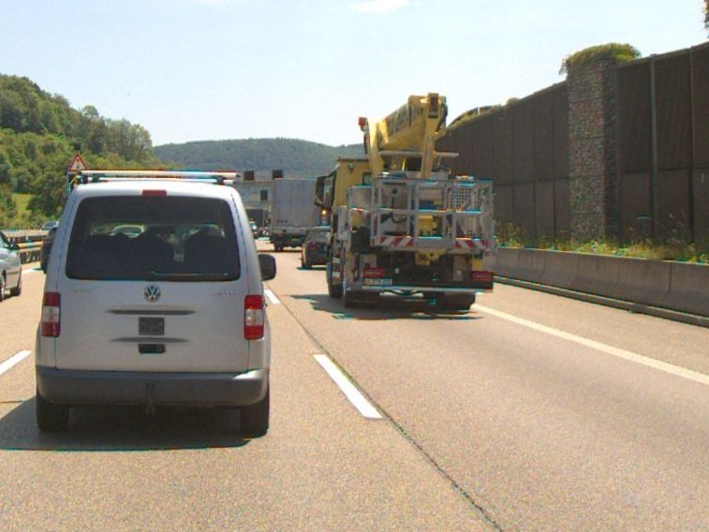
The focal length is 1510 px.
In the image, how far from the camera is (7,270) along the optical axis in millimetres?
28555

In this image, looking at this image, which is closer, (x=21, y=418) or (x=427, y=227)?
(x=21, y=418)

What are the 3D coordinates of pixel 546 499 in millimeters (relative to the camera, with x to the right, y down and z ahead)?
(1076, 1256, 8707)

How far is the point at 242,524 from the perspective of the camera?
7823 millimetres

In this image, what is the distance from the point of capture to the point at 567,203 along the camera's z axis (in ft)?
151

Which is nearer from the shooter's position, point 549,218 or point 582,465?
point 582,465

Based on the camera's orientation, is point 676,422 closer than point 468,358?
Yes

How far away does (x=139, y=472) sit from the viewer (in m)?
9.30

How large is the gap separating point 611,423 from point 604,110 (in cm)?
3091

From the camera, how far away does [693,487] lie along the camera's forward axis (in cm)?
926

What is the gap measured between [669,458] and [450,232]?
1675 centimetres

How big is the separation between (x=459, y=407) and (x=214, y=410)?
3.04 m

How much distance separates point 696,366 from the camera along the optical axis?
17267 mm

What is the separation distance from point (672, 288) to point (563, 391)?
1428cm

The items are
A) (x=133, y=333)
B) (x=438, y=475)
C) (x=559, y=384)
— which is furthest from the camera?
(x=559, y=384)

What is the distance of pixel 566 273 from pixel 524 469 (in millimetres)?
26683

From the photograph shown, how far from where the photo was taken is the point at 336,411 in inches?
495

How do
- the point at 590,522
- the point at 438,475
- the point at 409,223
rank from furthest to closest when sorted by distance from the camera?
the point at 409,223 → the point at 438,475 → the point at 590,522

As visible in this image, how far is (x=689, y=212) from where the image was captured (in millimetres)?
38716

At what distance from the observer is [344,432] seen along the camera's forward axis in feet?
37.3

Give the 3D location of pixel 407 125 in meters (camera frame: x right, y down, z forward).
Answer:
(0.98, -2.47, 28.03)

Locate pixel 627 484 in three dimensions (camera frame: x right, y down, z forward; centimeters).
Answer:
(161, 123, 917)

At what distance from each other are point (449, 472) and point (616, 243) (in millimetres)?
29606
